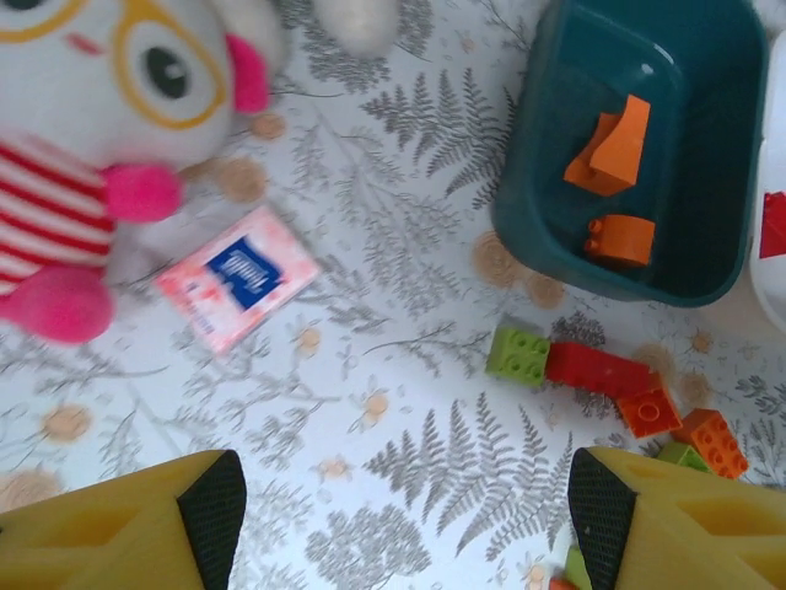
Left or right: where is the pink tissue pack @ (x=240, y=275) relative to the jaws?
Pretty sure it's left.
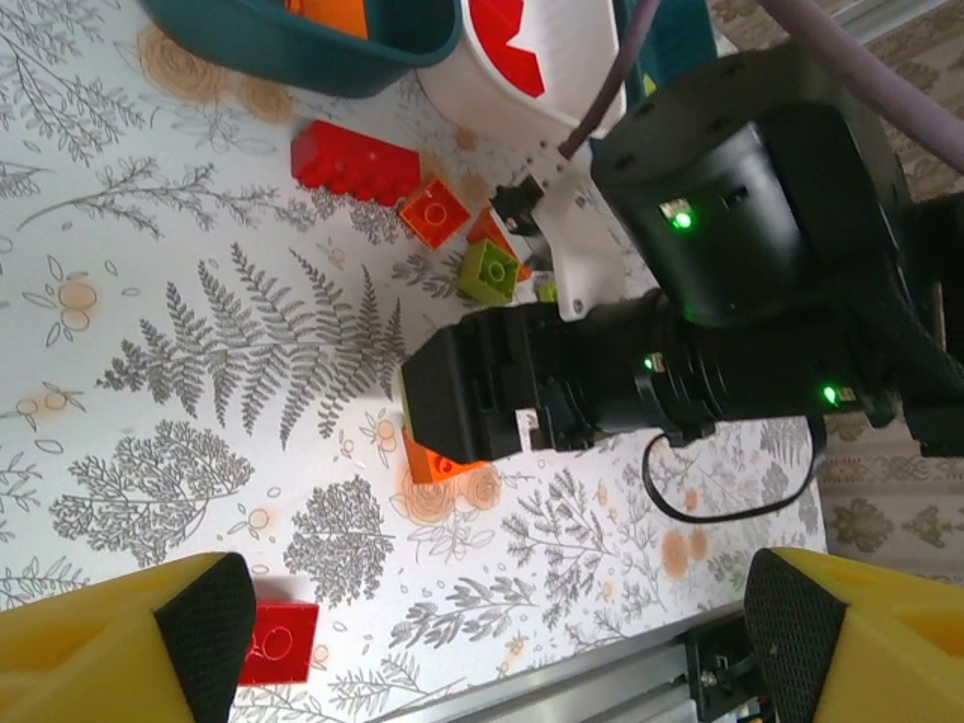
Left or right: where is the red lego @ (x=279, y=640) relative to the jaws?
Pretty sure it's left.
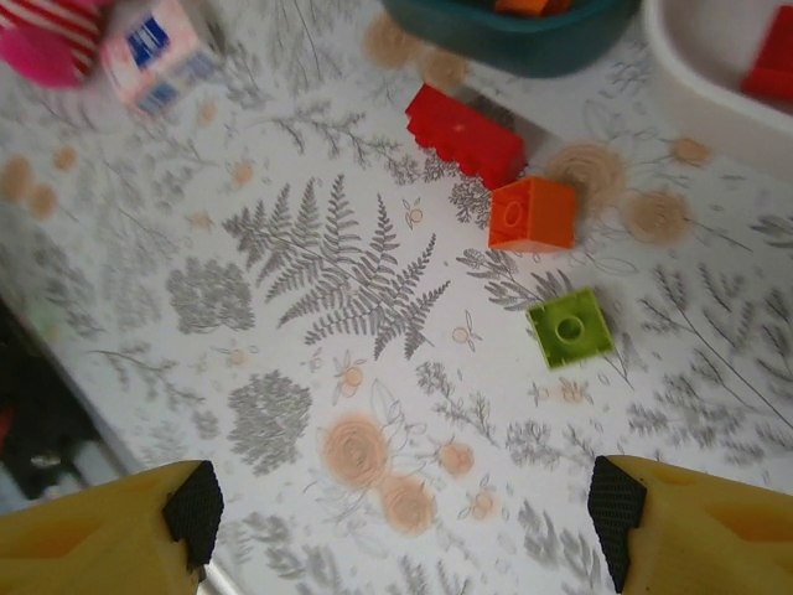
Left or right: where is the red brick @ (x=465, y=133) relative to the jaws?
Pretty sure it's right.
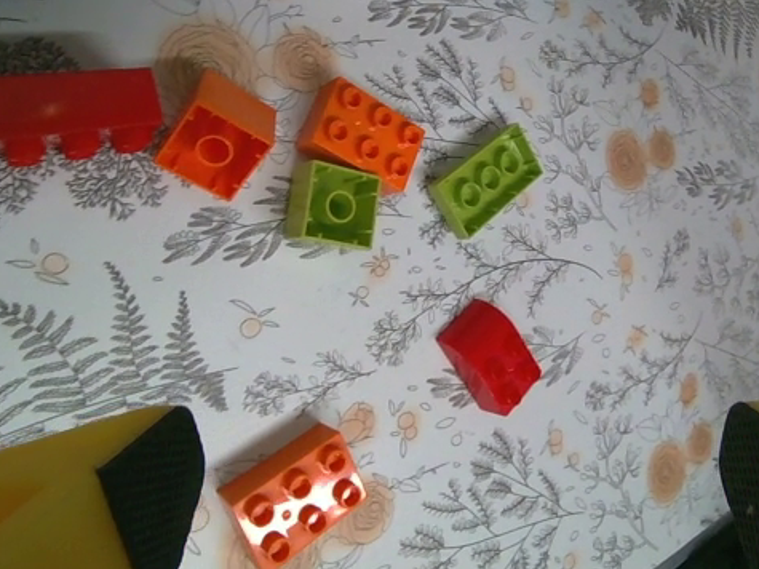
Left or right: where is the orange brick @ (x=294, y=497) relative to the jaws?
Pretty sure it's left.
